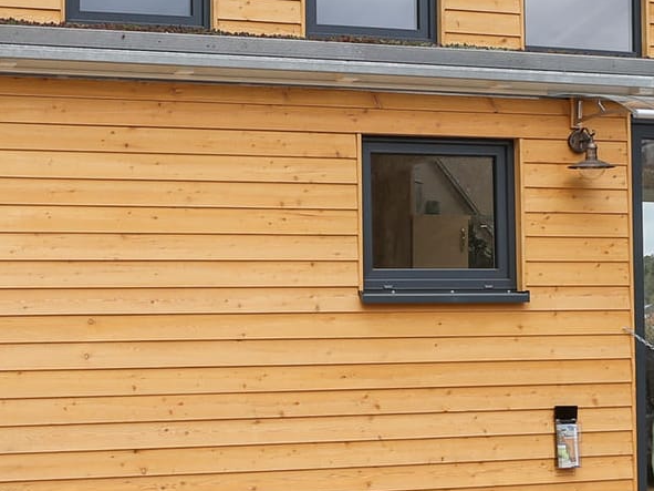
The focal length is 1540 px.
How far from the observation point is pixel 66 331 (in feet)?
26.3

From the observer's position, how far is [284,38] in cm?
838

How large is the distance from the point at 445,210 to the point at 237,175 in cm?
128

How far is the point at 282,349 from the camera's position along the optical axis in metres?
8.42

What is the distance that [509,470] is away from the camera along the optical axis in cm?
877

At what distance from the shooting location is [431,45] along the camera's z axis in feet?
28.7

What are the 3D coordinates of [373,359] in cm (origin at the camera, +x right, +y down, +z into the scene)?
(26, 63, 857)

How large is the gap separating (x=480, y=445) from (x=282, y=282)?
1.48 metres

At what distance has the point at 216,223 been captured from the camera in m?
8.34

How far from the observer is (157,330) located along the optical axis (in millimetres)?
8188

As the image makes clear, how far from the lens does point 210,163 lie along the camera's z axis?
27.4 ft

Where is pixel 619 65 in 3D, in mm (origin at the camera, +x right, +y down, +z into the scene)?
(1754, -1077, 9092)

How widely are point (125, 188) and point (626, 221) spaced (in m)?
3.04

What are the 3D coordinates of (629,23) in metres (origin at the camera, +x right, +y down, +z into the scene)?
(1.90, -1.39, 9.48)

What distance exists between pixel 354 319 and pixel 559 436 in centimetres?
140

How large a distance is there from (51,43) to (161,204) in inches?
41.1

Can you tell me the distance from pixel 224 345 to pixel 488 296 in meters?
1.55

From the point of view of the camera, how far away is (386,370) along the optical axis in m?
8.59
